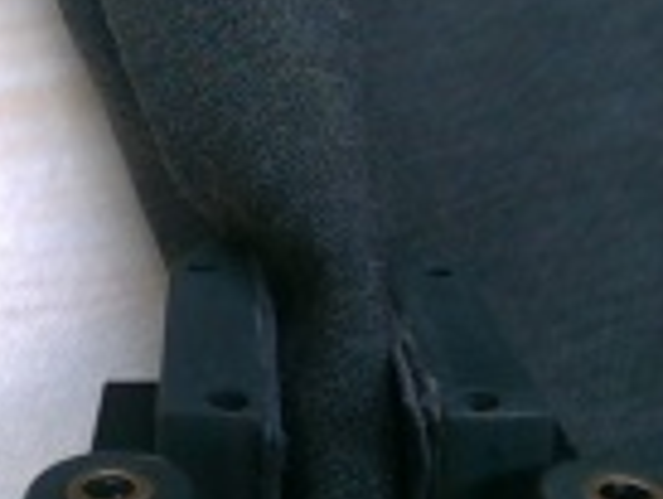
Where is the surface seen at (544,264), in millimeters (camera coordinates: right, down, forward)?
(24, 2, 125)

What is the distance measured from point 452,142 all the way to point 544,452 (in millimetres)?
58

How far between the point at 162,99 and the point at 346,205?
2.4cm

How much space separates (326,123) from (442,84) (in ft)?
0.111

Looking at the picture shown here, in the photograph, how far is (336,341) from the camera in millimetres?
96

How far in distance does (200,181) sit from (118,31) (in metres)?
0.023

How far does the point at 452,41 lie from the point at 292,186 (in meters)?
0.050

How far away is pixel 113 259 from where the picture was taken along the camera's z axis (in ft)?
0.408

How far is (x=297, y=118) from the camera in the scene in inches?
4.20

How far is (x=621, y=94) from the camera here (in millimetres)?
147

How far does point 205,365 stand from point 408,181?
49 mm

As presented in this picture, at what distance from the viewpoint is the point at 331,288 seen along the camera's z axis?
9.8cm

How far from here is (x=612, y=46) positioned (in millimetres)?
152

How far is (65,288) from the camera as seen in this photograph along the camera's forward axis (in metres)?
0.123

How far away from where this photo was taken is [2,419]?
114 millimetres

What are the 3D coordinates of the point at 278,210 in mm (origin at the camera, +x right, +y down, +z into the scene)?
(-5, -4, 101)

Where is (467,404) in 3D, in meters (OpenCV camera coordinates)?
(0.010, 0.012, 0.082)

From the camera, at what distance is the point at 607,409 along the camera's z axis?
115 millimetres
